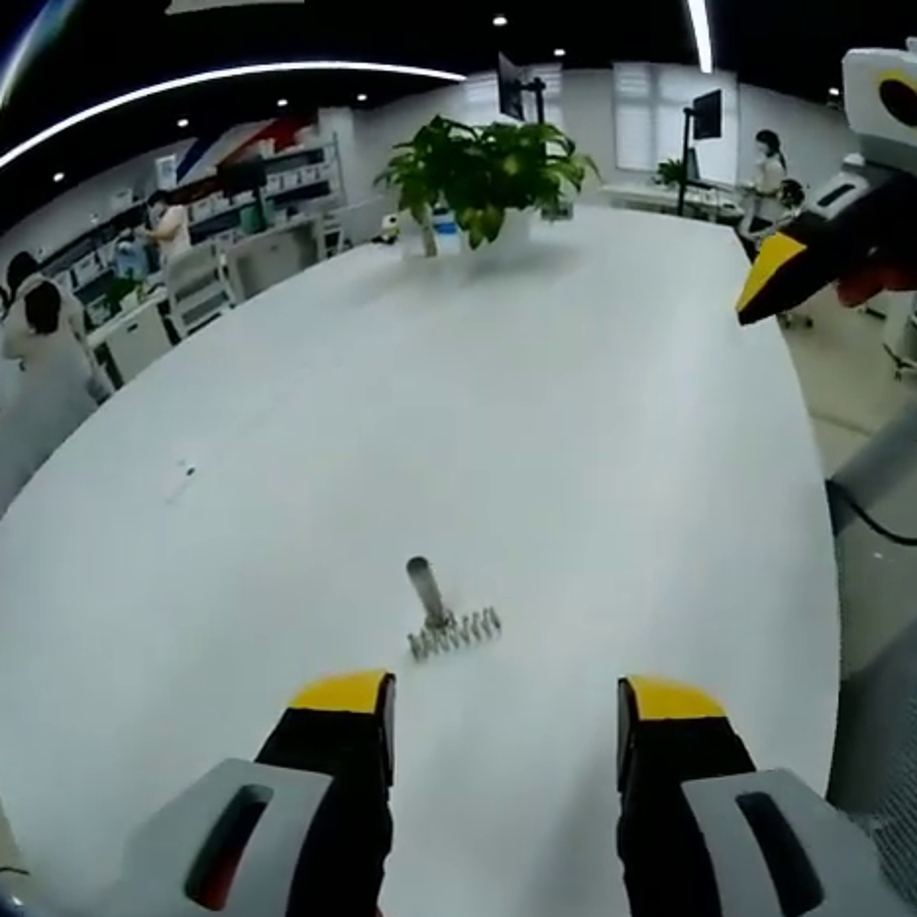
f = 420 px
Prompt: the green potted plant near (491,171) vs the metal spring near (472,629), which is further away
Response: the green potted plant

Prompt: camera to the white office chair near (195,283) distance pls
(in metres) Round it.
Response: 1.88 m

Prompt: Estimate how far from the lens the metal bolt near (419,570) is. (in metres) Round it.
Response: 0.19 m

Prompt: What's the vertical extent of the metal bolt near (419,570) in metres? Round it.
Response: 0.06 m

